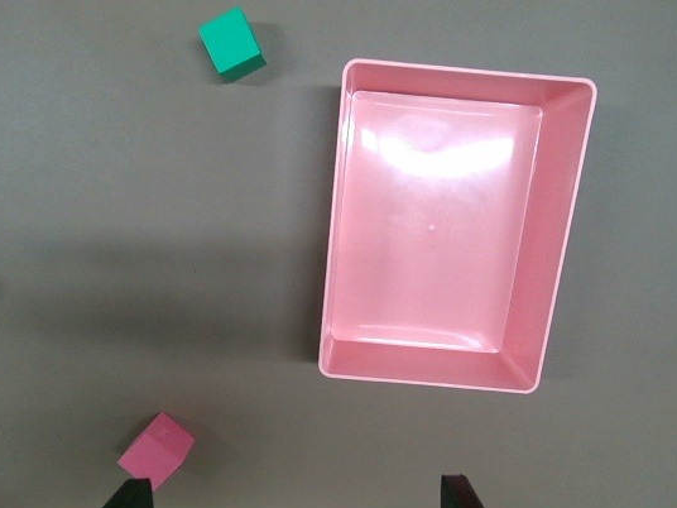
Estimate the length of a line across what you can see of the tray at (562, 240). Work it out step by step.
Real size ≈ 32.5 cm
Edge pixels: (442, 386), (470, 70)
Size in pixels = sqrt((470 - 442)^2 + (386 - 70)^2) = 317 px
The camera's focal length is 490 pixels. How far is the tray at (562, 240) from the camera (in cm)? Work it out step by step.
Depth = focal length * real size / size in pixels = 490 * 32.5 / 317 = 50.2 cm
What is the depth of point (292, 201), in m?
0.585
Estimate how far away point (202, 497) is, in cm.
69.1
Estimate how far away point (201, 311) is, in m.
0.622
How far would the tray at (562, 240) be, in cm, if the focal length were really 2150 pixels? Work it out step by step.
Depth = focal length * real size / size in pixels = 2150 * 32.5 / 317 = 220.4 cm
